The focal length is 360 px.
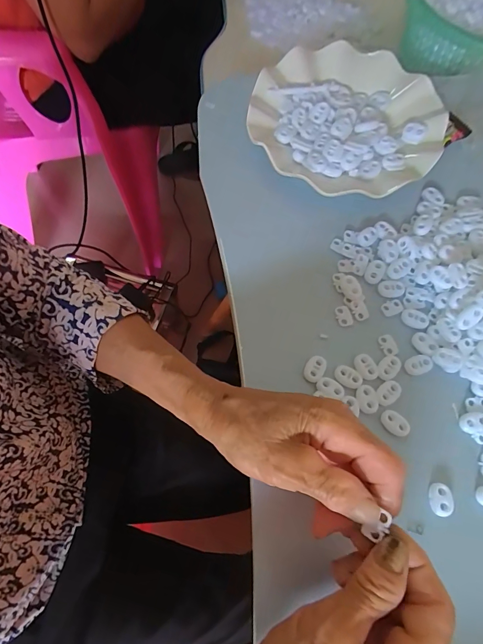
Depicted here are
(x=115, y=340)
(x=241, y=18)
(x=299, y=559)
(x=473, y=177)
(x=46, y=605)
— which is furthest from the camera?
(x=241, y=18)

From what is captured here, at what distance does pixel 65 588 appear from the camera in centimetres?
31.5

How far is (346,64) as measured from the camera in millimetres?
428

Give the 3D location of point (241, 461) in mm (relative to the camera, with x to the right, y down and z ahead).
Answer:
(-1, 81, 200)

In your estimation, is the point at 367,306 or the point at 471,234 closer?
the point at 367,306

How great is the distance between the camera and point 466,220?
0.36 meters

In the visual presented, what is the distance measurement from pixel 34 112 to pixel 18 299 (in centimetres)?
65.1

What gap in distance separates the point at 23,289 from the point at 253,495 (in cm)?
23.5

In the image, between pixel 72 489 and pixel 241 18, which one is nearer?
pixel 72 489

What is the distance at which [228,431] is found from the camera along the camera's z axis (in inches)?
8.04

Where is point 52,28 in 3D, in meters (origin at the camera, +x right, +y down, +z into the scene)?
(-0.293, -0.443, 0.590)

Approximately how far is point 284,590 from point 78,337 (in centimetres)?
23.6

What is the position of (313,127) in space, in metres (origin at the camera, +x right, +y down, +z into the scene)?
(0.065, -0.182, 0.381)

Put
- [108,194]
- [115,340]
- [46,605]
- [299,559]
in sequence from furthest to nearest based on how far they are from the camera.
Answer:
[108,194], [46,605], [115,340], [299,559]

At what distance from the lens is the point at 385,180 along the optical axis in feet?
1.20

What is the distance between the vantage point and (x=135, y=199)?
3.090ft

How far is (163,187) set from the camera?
1217 mm

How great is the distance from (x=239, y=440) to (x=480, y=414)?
20.4cm

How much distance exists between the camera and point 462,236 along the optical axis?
0.36 m

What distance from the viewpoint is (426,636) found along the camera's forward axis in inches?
6.20

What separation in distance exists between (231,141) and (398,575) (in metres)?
0.37

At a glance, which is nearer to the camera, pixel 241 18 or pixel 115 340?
pixel 115 340

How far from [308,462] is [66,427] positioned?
23.9cm
